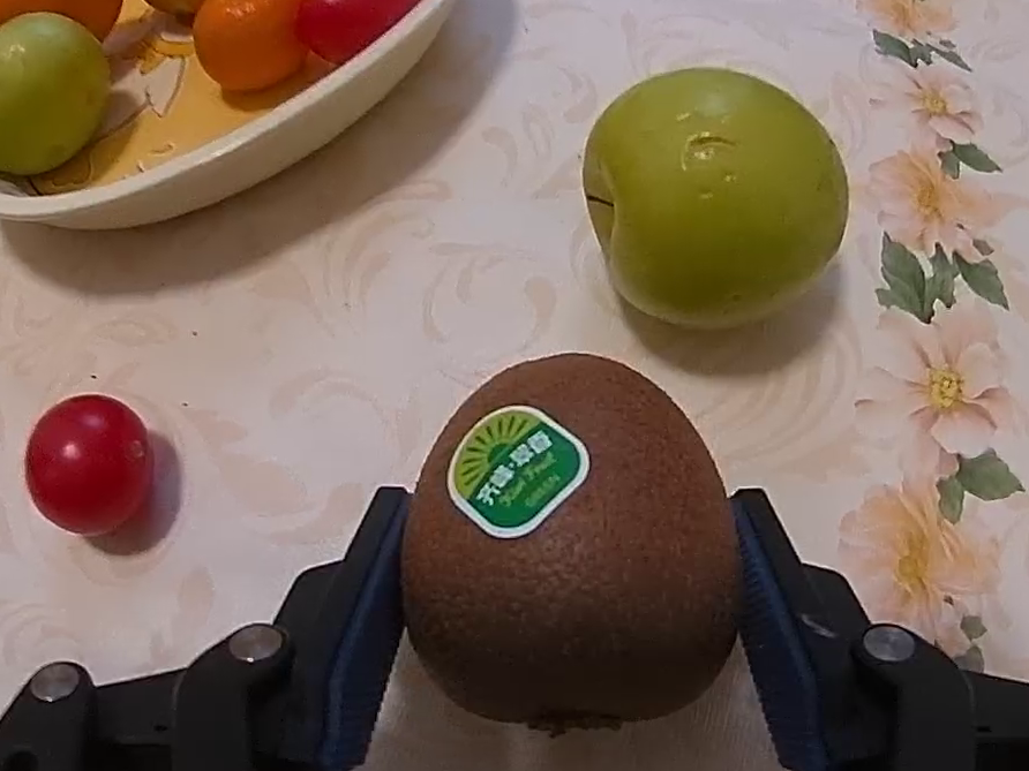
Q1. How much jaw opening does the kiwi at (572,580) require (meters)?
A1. roughly 0.050m

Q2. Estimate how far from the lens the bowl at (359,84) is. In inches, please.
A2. roughly 6.3in

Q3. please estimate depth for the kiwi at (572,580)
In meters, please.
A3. roughly 0.087m

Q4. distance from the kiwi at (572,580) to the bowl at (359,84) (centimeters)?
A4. roughly 12.7cm

